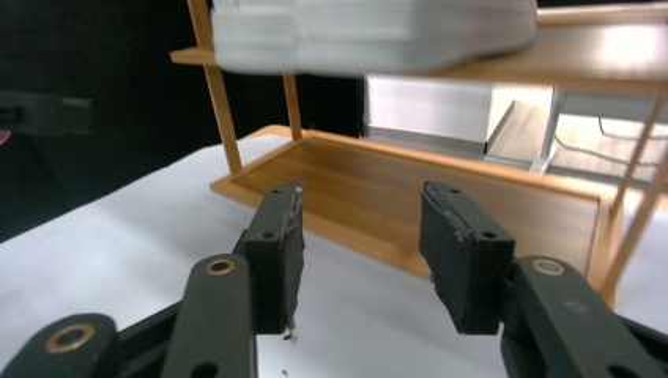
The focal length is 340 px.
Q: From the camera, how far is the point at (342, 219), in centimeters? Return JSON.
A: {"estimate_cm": 39.7}
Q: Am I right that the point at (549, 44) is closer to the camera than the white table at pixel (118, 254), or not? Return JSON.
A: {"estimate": true}
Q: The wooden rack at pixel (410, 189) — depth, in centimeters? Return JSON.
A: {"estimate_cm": 43.8}
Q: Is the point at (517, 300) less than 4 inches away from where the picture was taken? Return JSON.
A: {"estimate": true}
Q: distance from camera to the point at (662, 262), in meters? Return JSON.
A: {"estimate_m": 0.308}
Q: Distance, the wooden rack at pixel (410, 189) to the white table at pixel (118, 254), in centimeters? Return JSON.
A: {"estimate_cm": 35.4}
